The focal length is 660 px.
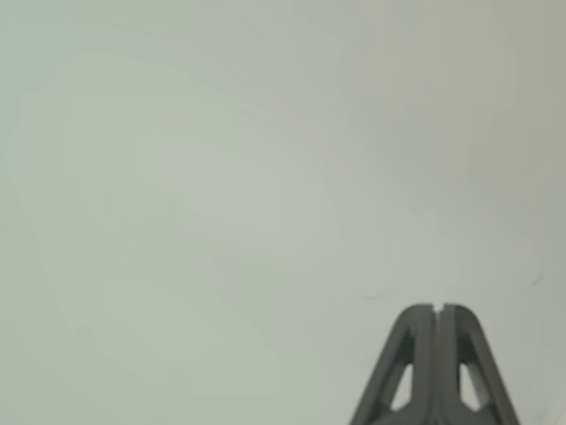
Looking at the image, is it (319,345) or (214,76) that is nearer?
(214,76)

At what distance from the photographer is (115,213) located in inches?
29.32

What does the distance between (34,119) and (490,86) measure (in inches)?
17.38

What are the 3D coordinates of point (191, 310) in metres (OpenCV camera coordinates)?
(-0.103, 0.114, 0.789)

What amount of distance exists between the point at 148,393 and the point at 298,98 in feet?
1.39

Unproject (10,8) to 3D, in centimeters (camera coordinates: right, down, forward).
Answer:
(-23.4, -17.7, 66.6)

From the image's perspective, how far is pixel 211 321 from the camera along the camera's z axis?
0.79 meters

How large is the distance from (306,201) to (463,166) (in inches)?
6.70

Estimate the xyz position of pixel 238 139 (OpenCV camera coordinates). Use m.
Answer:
(-0.042, -0.071, 0.692)

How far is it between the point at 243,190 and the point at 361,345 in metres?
0.23

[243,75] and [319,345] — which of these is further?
[319,345]

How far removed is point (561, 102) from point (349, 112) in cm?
21.4

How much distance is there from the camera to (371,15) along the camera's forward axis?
62.2cm

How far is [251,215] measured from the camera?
2.387 ft

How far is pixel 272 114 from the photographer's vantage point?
67.6 cm

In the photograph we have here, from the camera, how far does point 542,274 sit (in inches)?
28.23

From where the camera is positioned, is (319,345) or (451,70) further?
(319,345)

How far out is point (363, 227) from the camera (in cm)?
71.7

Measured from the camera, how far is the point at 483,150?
2.175 feet

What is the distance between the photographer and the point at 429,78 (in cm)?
63.9

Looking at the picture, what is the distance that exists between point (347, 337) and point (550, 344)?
25.4 centimetres
